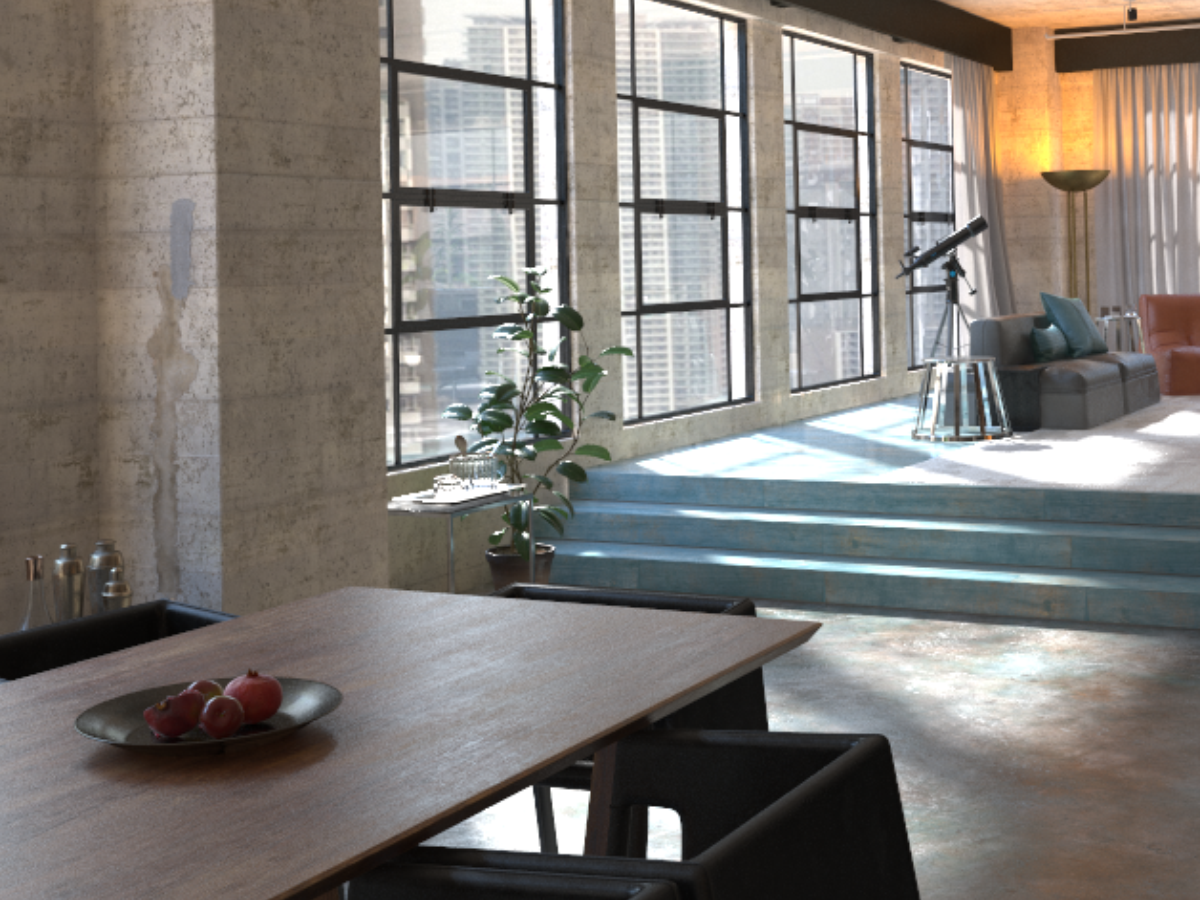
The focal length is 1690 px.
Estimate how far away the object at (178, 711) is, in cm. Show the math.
Opposite edges: (150, 730), (205, 698)
Real size: about 10.6 cm
Apparent size = sqrt((205 - 150)^2 + (730 - 698)^2) = 64 px
Depth = focal length * real size / apparent size = 1690 * 10.6 / 64 = 279.9 cm
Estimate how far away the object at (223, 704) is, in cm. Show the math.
Opposite edges: (147, 722), (281, 691)
Real size: about 23.9 cm
Apparent size = sqrt((281 - 147)^2 + (722 - 691)^2) = 138 px
Depth = focal length * real size / apparent size = 1690 * 23.9 / 138 = 292.7 cm
